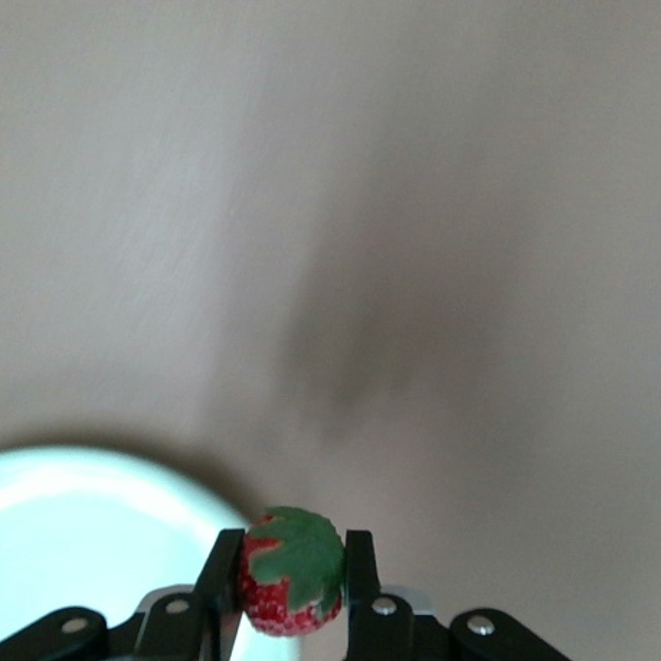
### The plate located at (22, 562) or the small red strawberry located at (290, 586): which one is farther away from the camera? Reply in plain English.
Measured from the camera, the farther of the plate located at (22, 562) and the small red strawberry located at (290, 586) is the plate.

### What is the true 3D distance from the small red strawberry located at (290, 586) to the plate located at (22, 562)? I need it in m. No need to be exact. Reply in plain English.
The vector from the small red strawberry located at (290, 586) to the plate located at (22, 562) has a length of 0.18m.

### would the small red strawberry located at (290, 586) be more than 0.01m across
Yep.

